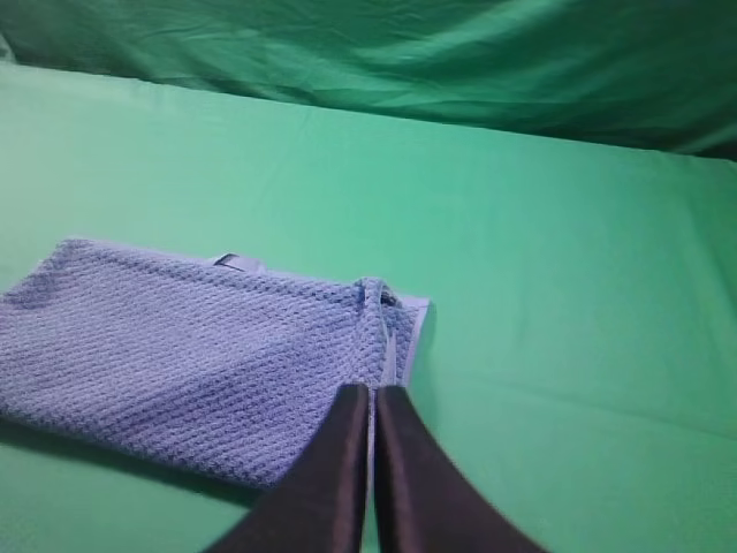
Which of the two, the surface at column 2, row 148 or the surface at column 591, row 422, is further from the camera? the surface at column 2, row 148
Which of the two, the surface at column 413, row 416 or the surface at column 321, row 492, is further from the camera? the surface at column 413, row 416
Which of the two, the surface at column 165, row 80 or the surface at column 598, row 260, is further from the camera? the surface at column 165, row 80
What is the Euclidean distance between the surface at column 413, row 416 and the surface at column 591, row 422? [centimeters] 41.1 cm
What's the depth of the surface at column 27, row 152 in this frame? [centimeters] 74.0 cm
Say how far the surface at column 598, row 260 is from the surface at column 321, row 492. [centimeters] 54.2 cm
